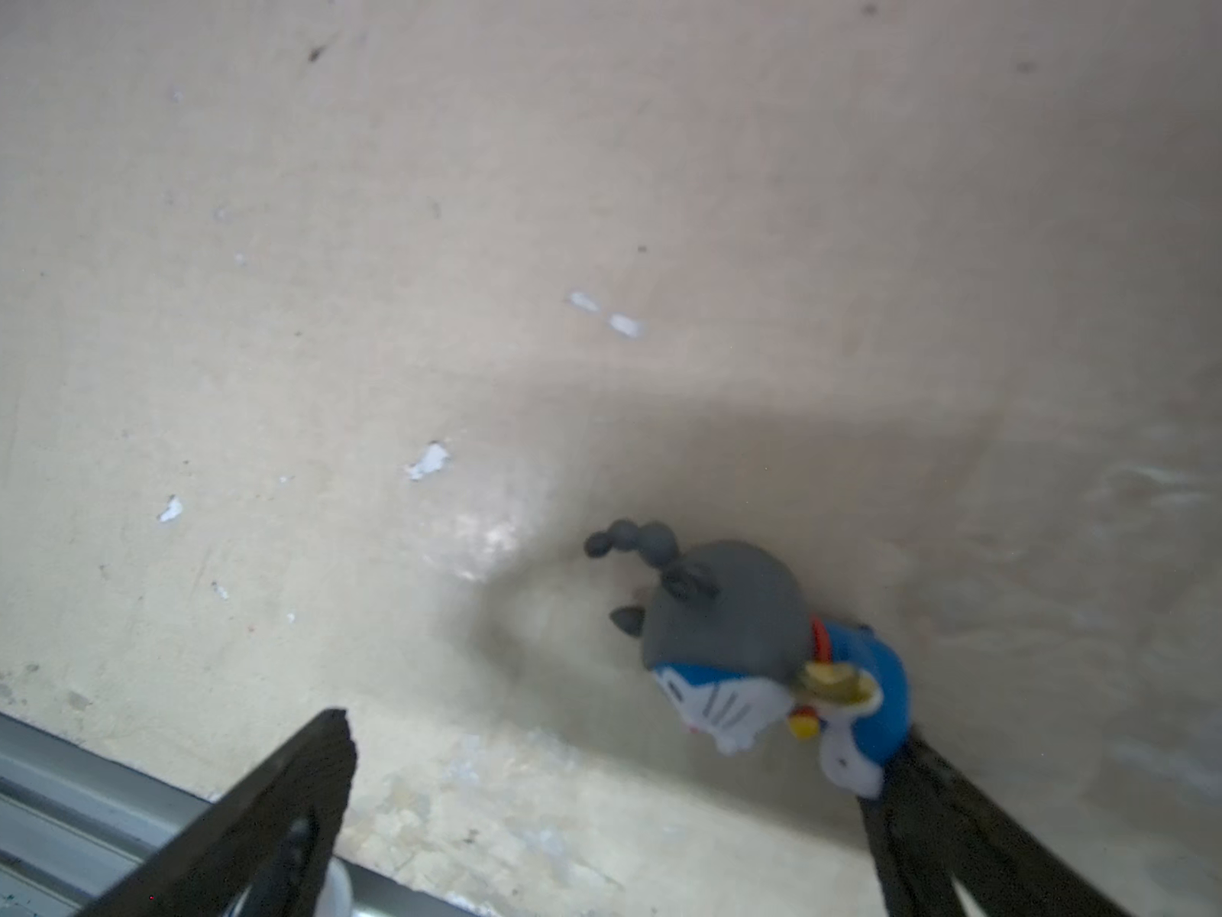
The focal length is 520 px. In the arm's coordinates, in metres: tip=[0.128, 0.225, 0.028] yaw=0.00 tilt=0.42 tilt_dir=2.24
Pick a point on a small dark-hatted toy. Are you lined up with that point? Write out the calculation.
Small dark-hatted toy: at (748, 663)
Spot straight below the gripper: (622, 688)
Gap right in the image ≈ 0.026 m
Gap up in the image ≈ 0.022 m
Image right, in the arm's axes = (cos(yaw), sin(yaw)) = (cos(0.00), sin(0.00)) = (1.000, 0.000)
Image up, in the arm's axes = (-sin(yaw), cos(yaw)) = (0.000, 1.000)
Move = gap right × image right + gap up × image up = 0.026 × (1.000, 0.000) + 0.022 × (0.000, 1.000) = (0.026, 0.022) m
Goal = tip + move = (0.128, 0.225) + (0.026, 0.022) = (0.154, 0.247) m
Distance to move = √(0.026² + 0.022²) = 0.034 m
Lined up (within 0.02 m)? 0.034 ≥ 0.02, so no
